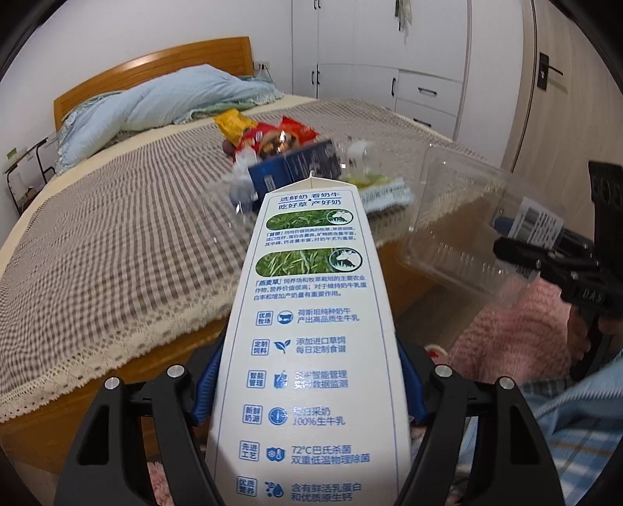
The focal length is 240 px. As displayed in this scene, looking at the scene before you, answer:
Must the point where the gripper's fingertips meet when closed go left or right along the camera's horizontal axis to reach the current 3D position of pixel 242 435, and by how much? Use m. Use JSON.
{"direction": "left", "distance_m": 0.025}

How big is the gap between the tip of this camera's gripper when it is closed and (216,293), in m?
0.145

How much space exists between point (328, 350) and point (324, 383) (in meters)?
0.014

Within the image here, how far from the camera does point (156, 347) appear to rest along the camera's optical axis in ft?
0.647

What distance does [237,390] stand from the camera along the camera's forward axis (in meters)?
0.079

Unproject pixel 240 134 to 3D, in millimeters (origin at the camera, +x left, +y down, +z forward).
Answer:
(155, -276, 445)

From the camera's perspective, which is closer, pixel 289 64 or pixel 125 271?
pixel 125 271

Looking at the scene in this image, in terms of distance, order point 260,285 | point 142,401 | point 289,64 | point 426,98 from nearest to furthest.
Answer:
point 142,401
point 260,285
point 426,98
point 289,64

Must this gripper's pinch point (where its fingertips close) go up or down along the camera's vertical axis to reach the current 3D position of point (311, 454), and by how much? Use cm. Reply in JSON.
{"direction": "down", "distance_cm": 2.8}

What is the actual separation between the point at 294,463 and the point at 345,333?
0.181ft

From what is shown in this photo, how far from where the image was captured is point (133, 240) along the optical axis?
0.936ft

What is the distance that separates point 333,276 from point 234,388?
0.220ft

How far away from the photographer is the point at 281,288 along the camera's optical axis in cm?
11.3

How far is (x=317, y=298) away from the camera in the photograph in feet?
0.351

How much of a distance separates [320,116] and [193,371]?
947 millimetres

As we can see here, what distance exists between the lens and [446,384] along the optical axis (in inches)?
2.63

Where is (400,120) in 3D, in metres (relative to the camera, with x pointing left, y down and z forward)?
(-0.337, -0.556, 0.767)

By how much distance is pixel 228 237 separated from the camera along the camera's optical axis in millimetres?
276

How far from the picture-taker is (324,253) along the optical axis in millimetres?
125

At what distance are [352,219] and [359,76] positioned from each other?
1.795 m

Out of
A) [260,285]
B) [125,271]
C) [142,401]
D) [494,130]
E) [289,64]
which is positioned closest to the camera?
[142,401]

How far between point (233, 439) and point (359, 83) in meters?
1.910

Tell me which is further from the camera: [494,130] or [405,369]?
[494,130]

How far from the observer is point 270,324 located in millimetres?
100

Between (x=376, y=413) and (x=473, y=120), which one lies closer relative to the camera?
(x=376, y=413)

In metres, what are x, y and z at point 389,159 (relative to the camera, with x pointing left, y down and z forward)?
(-0.179, -0.241, 0.503)

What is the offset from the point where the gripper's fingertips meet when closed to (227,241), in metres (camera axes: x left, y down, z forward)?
(0.100, -0.060, 0.141)
